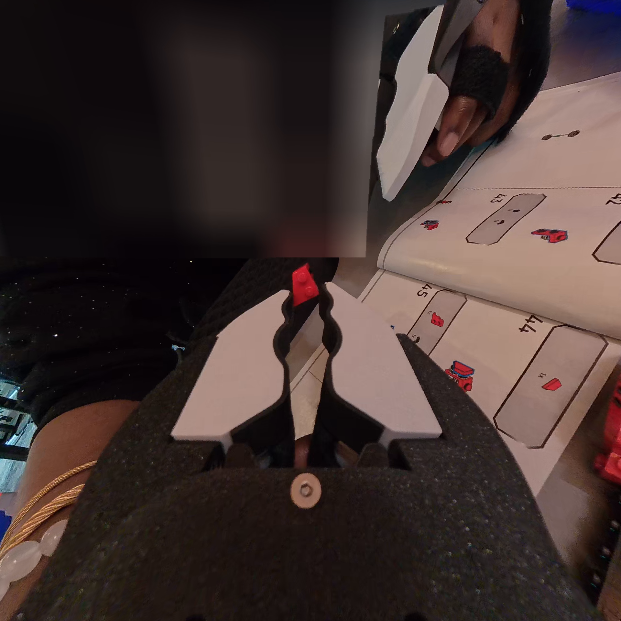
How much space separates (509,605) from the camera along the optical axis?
0.123ft

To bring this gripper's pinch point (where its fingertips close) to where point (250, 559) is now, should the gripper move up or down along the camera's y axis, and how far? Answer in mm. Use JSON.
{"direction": "down", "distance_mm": 49}

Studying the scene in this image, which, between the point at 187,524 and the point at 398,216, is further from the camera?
the point at 398,216

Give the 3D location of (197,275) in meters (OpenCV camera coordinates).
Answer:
(-0.149, -0.047, 0.344)

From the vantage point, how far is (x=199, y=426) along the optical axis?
0.065 m

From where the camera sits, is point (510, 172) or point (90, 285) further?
point (90, 285)

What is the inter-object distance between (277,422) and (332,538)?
1.24 inches

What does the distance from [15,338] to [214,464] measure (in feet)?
0.841

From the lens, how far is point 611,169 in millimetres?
139

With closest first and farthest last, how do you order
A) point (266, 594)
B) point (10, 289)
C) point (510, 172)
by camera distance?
1. point (266, 594)
2. point (510, 172)
3. point (10, 289)

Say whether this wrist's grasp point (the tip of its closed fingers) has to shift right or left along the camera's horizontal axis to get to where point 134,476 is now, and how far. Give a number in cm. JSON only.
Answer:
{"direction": "left", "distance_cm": 3.6}

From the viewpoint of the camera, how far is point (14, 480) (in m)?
2.578

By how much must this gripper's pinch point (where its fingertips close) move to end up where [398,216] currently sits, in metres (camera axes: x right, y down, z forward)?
(0.076, -0.070, 0.078)

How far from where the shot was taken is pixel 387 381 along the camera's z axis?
77 mm

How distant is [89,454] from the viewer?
0.154 metres

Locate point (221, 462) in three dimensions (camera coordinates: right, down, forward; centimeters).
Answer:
(-2.2, 3.7, 6.3)

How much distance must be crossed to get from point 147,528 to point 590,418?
141mm

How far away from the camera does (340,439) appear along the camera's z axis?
75mm

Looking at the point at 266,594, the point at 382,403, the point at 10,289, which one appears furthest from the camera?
the point at 10,289

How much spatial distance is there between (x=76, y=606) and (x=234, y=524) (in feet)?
0.074

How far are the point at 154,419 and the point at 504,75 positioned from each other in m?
0.230

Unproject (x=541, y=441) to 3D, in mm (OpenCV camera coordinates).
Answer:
(88, 50, 99)

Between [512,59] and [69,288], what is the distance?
0.375 meters

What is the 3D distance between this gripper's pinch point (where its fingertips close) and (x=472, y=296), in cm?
9.1

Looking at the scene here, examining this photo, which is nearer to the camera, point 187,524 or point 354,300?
point 187,524

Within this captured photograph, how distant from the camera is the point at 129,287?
0.894ft

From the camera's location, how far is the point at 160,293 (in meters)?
0.310
